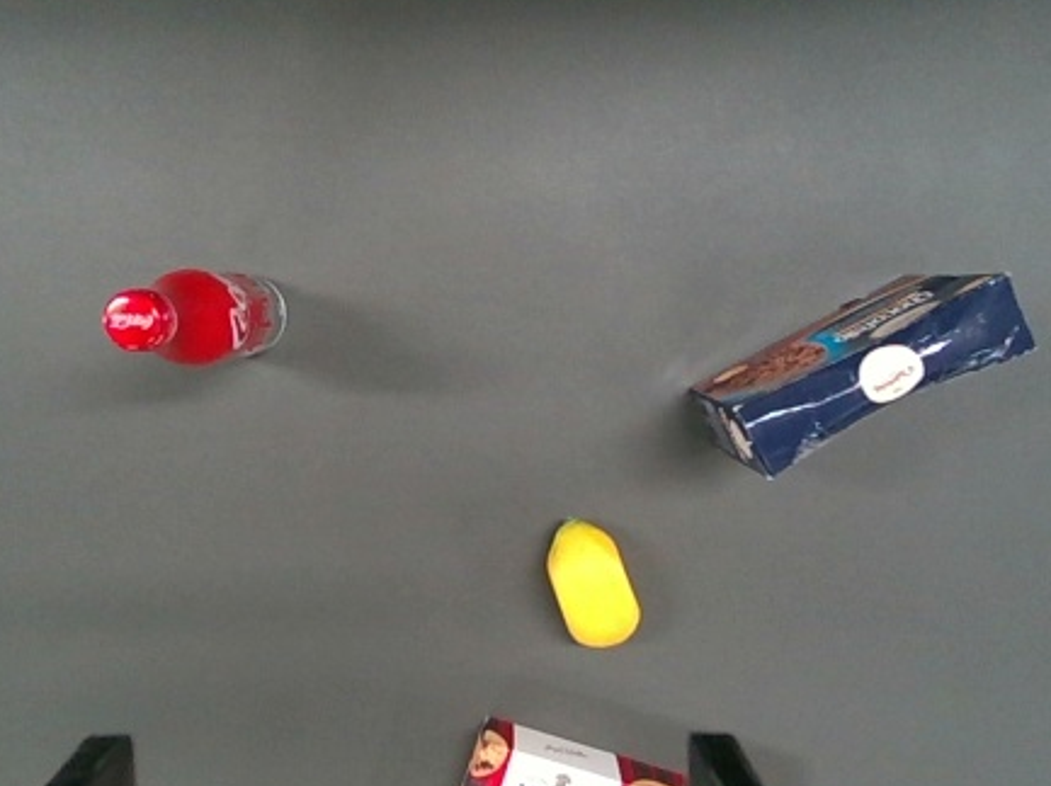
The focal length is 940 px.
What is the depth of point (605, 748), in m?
0.630
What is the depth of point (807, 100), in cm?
57.0
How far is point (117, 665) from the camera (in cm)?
63.1
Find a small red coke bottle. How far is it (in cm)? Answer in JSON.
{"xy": [197, 319], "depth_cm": 44.3}
